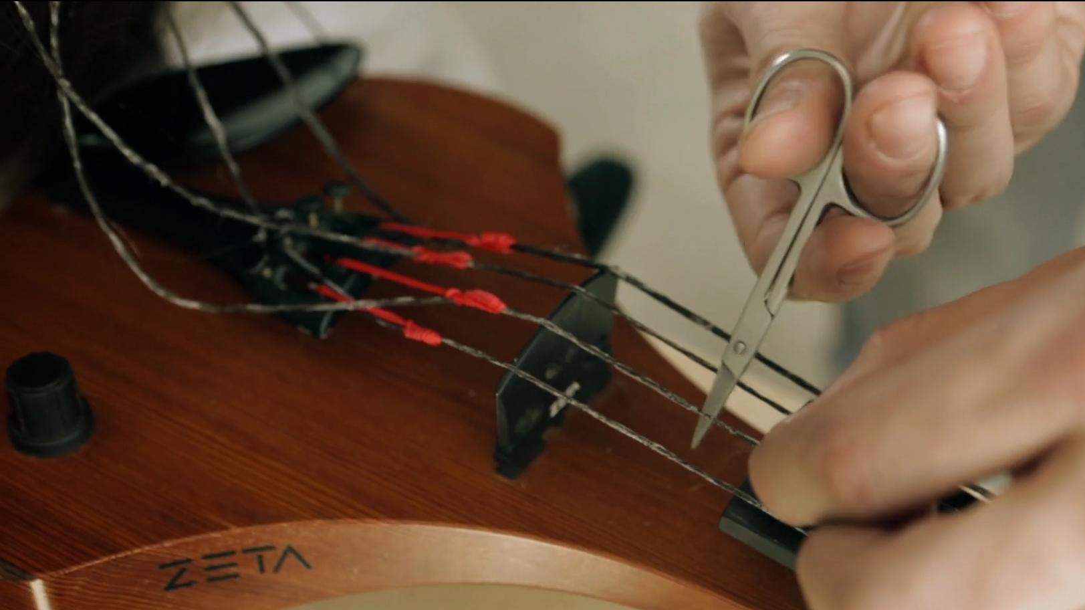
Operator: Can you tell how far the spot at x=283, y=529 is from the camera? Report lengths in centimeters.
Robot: 38.9 cm
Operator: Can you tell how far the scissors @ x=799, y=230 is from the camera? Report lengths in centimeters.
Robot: 38.2 cm
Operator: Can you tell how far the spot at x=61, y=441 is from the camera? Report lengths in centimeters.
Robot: 39.4 cm
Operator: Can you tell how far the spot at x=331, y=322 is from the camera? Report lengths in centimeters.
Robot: 43.4 cm
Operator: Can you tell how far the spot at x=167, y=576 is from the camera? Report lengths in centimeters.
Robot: 38.6 cm
